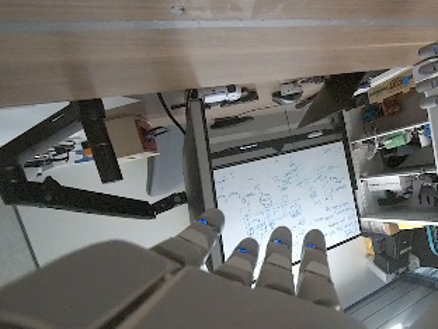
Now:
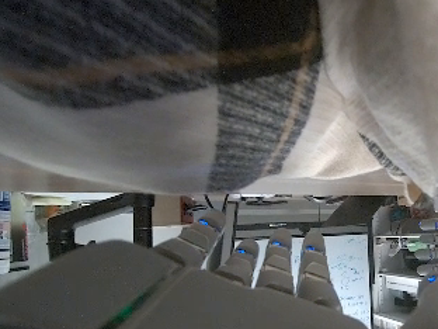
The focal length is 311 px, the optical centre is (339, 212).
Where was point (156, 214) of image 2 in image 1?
[113, 144]
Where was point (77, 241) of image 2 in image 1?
[31, 179]
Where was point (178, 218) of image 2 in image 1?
[140, 145]
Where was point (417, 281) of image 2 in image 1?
[398, 177]
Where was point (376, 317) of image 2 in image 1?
[364, 219]
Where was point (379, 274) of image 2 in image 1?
[360, 179]
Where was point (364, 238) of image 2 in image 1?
[339, 146]
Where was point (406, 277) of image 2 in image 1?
[387, 176]
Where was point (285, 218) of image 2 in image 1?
[255, 139]
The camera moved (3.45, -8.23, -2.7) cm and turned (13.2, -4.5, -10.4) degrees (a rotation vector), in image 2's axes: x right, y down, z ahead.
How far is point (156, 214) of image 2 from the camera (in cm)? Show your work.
Match in image 1: (113, 144)
Lens distortion: small, but non-square pixels can throw off triangulation
Depth ≈ 103.5 cm
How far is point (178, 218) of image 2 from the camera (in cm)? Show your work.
Match in image 1: (140, 145)
Lens distortion: small, but non-square pixels can throw off triangulation
Depth ≈ 106.2 cm
